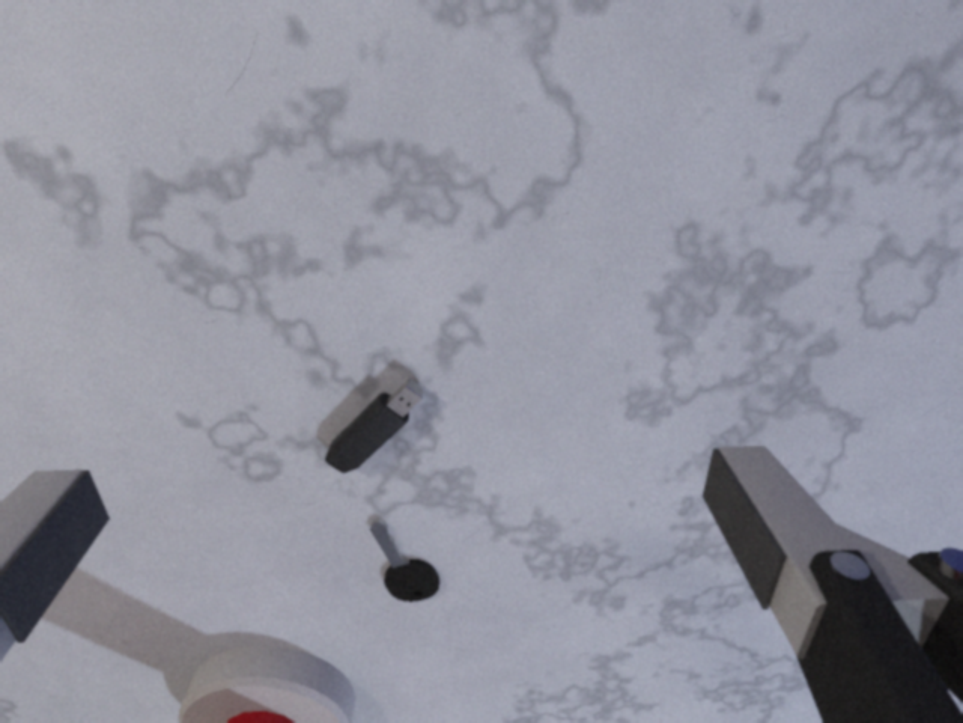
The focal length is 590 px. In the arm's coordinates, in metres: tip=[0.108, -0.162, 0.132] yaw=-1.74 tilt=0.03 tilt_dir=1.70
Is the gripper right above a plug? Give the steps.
Plug: at (373, 428)
Spot straight below the gripper: (437, 260)
Error right in the picture ≈ -0.027 m
Error up in the picture ≈ -0.064 m
Picture right, in the arm's axes = (cos(yaw), sin(yaw)) = (cos(-1.74), sin(-1.74)) = (-0.168, -0.986)
Picture up, in the arm's axes = (-sin(yaw), cos(yaw)) = (0.986, -0.168)
Move = error right × picture right + error up × picture up = -0.027 × (-0.168, -0.986) + (-0.064) × (0.986, -0.168) = (-0.059, 0.037) m
Goal = tip + move = (0.108, -0.162) + (-0.059, 0.037) = (0.049, -0.125) m
Length of the move = √((-0.059)² + 0.037²) = 0.070 m
Lined up (within 0.02 m)? 0.070 ≥ 0.02, so no
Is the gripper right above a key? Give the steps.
Key: at (405, 571)
Spot straight below the gripper: (437, 260)
Error right in the picture ≈ -0.022 m
Error up in the picture ≈ -0.152 m
Picture right, in the arm's axes = (cos(yaw), sin(yaw)) = (cos(-1.74), sin(-1.74)) = (-0.168, -0.986)
Picture up, in the arm's axes = (-sin(yaw), cos(yaw)) = (0.986, -0.168)
Move = error right × picture right + error up × picture up = -0.022 × (-0.168, -0.986) + (-0.152) × (0.986, -0.168) = (-0.146, 0.047) m
Goal = tip + move = (0.108, -0.162) + (-0.146, 0.047) = (-0.038, -0.115) m
Length of the move = √((-0.146)² + 0.047²) = 0.153 m
Lined up (within 0.02 m)? 0.153 ≥ 0.02, so no
